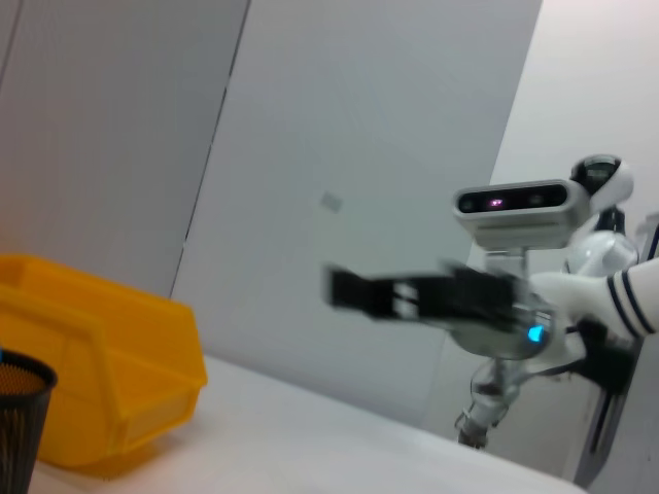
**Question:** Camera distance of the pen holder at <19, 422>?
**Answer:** roughly 32.3cm

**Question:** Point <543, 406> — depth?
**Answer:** roughly 255.5cm

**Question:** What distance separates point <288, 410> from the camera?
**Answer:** roughly 75.3cm

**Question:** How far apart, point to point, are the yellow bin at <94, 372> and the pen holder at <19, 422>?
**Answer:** roughly 12.6cm

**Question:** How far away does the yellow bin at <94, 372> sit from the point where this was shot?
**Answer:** roughly 44.9cm

